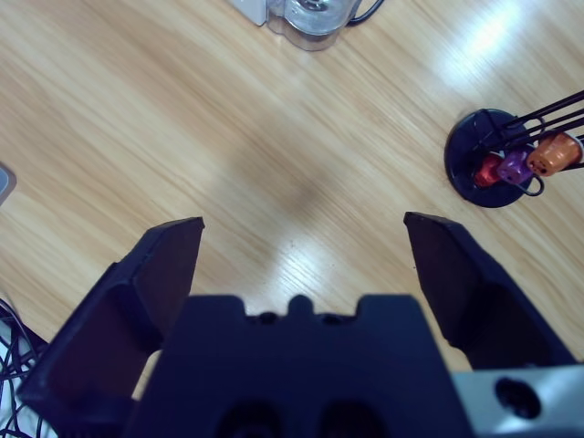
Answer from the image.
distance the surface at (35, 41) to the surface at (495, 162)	47.3 centimeters.
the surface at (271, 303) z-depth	28.8 centimeters.
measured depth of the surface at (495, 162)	26.5 centimeters.
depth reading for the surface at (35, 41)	25.5 centimeters.
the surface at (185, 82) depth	27.2 centimeters.
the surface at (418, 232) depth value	10.9 centimeters.
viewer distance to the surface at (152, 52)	26.8 centimeters.
